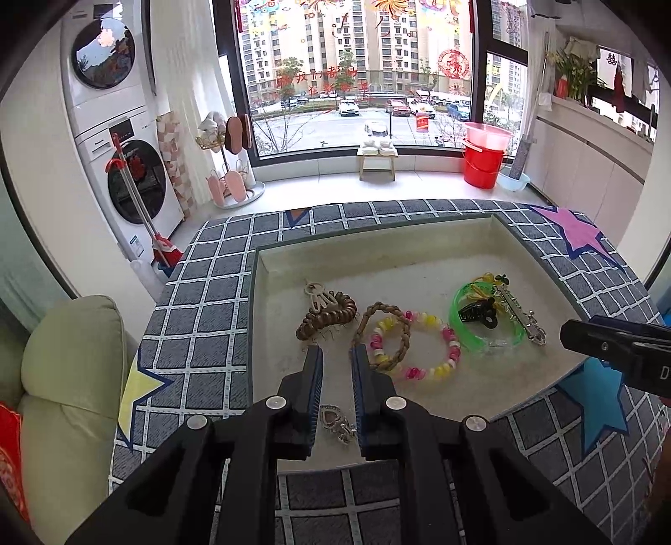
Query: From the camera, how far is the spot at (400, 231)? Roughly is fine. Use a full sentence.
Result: The spot at (400, 231) lies at roughly 268 mm from the camera.
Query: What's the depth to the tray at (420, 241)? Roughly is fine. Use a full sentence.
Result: Seen from the camera, the tray at (420, 241) lies at a depth of 272 mm.
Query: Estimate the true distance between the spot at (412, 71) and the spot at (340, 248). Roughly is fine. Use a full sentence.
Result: The estimated distance from the spot at (340, 248) to the spot at (412, 71) is 1867 mm.
